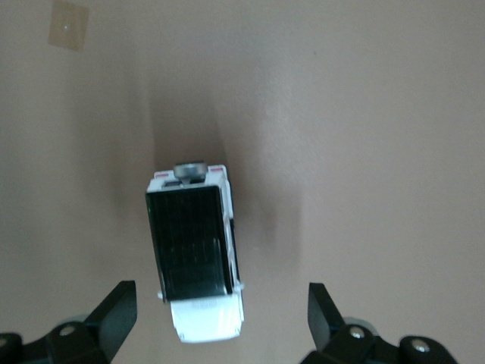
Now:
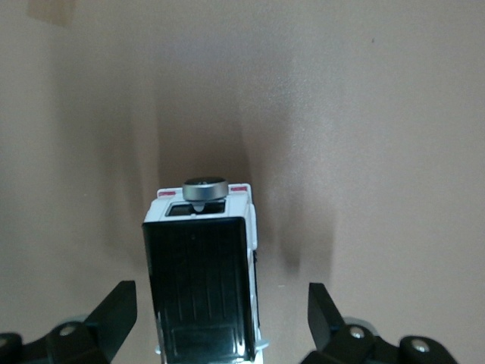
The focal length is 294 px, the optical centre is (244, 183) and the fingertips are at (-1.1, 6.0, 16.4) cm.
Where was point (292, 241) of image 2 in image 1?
[264, 213]
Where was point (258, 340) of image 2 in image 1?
[236, 283]
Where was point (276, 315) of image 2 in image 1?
[254, 272]
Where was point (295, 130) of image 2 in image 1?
[260, 123]
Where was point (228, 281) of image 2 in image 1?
[209, 234]
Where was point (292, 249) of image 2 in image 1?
[264, 220]
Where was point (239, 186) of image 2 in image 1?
[216, 167]
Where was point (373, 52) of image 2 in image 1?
[316, 62]
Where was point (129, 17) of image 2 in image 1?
[127, 42]
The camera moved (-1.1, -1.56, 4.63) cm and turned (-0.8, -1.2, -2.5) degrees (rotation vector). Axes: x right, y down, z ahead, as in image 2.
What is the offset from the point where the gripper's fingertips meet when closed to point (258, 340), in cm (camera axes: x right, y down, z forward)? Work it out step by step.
In image 1: (236, 283)
Lens distortion: small
With the camera's turn undone = (236, 283) rotated by (0.8, 1.2, 2.5) degrees = (238, 278)
Disparity in y = 278 - 340 = -62 px
Pixels from centre = 278 - 183 = 95 px
Depth = (focal length * move down - pixels from centre * move ahead) / disparity = (294 * (-1.56) - 95 * 4.63) / (-62) = (-458.64 - 439.85) / (-62) = -898.49 / (-62) = 14.5 cm
Right of the camera = (x - centre x) * depth / focal length = (258 - 244) * 14.5 / 294 = 0.7 cm
Down from the camera = (y - centre y) * depth / focal length = (340 - 183) * 14.5 / 294 = 7.7 cm
Offset = (right, down, depth) - fingertips = (0.7, 7.7, 14.5) - (-1.1, 6.0, 16.4) = (1.8, 1.7, -1.9) cm
Would the fingertips close on that exact spot? maybe
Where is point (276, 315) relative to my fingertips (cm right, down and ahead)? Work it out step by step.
In image 1: (254, 272)
Lens distortion: small
With the camera's turn undone = (254, 272) rotated by (0.8, 1.2, 2.5) degrees = (256, 268)
Disparity in y = 268 - 315 = -47 px
Pixels from centre = 268 - 183 = 85 px
Depth = (focal length * move down - pixels from centre * move ahead) / disparity = (294 * (-1.56) - 85 * 4.63) / (-47) = (-458.64 - 393.55) / (-47) = -852.19 / (-47) = 18.1 cm
Right of the camera = (x - centre x) * depth / focal length = (276 - 244) * 18.1 / 294 = 2.0 cm
Down from the camera = (y - centre y) * depth / focal length = (315 - 183) * 18.1 / 294 = 8.1 cm
Offset = (right, down, depth) - fingertips = (2.0, 8.1, 18.1) - (-1.1, 6.0, 16.4) = (3.1, 2.1, 1.7) cm
Would the fingertips close on that exact spot? no
